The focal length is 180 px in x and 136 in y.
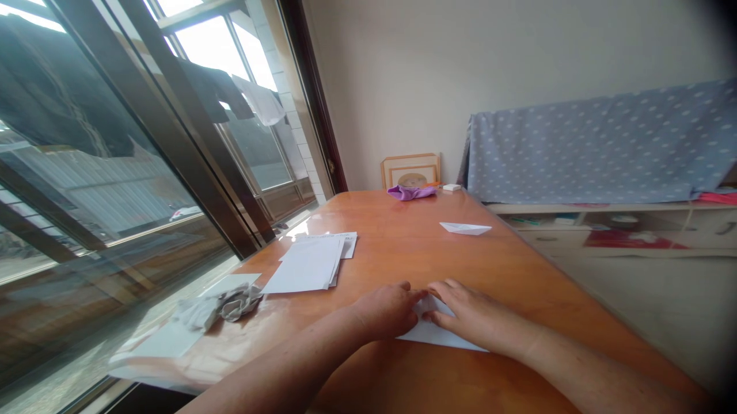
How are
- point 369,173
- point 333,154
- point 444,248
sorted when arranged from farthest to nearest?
point 369,173
point 333,154
point 444,248

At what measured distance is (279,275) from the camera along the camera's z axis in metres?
0.456

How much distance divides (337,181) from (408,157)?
65.9 centimetres

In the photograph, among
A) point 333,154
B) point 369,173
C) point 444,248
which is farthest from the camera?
point 369,173

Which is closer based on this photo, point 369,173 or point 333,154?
point 333,154

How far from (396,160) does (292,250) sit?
1.320 meters

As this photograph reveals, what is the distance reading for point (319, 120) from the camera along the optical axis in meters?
1.237

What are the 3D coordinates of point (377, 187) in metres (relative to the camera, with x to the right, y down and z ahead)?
(0.066, -0.300, 1.656)

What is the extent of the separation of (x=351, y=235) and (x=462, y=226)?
35.3 cm

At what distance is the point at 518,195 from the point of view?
4.346 feet

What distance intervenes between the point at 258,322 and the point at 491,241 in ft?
1.969

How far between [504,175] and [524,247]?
3.446ft

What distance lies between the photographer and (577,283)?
13.77 inches

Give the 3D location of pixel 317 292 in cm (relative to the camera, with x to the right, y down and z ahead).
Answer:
(-11.5, 23.3, 39.9)

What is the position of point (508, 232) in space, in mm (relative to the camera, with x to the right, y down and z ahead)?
(415, 81, 552)

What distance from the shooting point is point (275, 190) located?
9.672ft

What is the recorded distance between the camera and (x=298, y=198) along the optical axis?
3.629 metres

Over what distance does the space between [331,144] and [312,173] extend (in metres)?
0.373

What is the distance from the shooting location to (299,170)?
132.94 inches

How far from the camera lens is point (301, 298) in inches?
15.31

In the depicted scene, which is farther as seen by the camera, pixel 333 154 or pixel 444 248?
pixel 333 154

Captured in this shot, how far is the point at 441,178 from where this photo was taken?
1.546 metres
